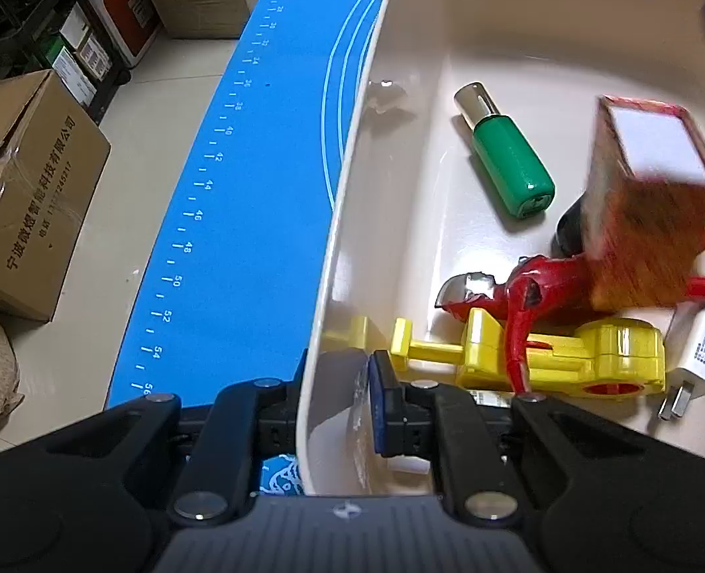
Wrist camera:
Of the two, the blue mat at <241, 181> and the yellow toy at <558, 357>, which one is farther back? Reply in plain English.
The blue mat, I'd say.
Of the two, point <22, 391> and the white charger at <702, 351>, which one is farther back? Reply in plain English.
Point <22, 391>, I'd say.
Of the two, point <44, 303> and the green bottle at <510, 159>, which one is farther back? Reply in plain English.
Point <44, 303>, I'd say.
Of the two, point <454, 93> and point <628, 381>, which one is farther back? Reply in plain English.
Point <454, 93>, I'd say.
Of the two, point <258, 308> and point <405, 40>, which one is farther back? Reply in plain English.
Point <258, 308>, I'd say.
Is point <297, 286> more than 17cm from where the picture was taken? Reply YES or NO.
YES
